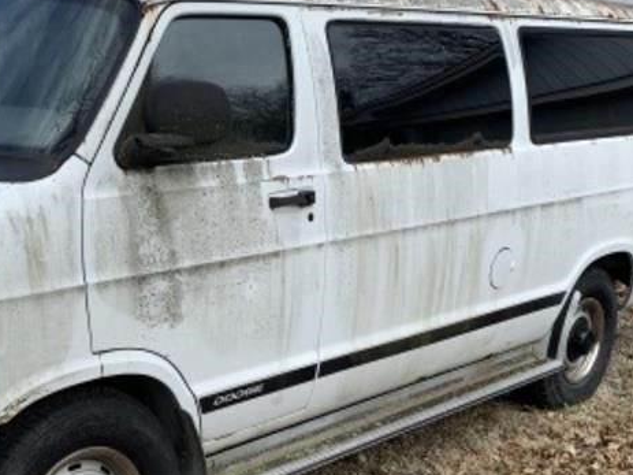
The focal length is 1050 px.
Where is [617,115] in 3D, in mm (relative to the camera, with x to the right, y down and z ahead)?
(1701, -678, 6413)

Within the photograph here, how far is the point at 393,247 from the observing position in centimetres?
472

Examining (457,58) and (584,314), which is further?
(584,314)

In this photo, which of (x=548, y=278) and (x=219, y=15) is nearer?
(x=219, y=15)

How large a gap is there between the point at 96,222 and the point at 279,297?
0.97 metres

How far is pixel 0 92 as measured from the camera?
3654mm

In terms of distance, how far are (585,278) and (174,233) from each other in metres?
3.40

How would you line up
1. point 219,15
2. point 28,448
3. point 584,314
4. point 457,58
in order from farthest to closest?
point 584,314 > point 457,58 > point 219,15 > point 28,448

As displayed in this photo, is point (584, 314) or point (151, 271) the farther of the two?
point (584, 314)

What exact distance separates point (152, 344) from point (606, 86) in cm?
364

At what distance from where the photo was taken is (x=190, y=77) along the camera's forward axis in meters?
3.86

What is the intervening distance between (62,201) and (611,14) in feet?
13.8

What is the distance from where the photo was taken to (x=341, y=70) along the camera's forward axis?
4.44 meters

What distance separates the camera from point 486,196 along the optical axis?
5.28 m

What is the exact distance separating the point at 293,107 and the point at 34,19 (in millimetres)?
1048

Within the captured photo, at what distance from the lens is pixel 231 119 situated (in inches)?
157

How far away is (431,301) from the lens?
5031mm

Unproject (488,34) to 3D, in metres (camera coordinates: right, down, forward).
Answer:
(0.82, -0.97, 5.40)

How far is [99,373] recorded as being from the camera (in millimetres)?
3507

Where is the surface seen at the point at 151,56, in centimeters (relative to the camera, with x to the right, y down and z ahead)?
(-58, -63, 370)

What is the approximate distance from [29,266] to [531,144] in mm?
3125

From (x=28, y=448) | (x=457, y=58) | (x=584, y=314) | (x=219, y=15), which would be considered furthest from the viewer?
(x=584, y=314)

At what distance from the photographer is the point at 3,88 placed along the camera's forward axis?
3664 mm
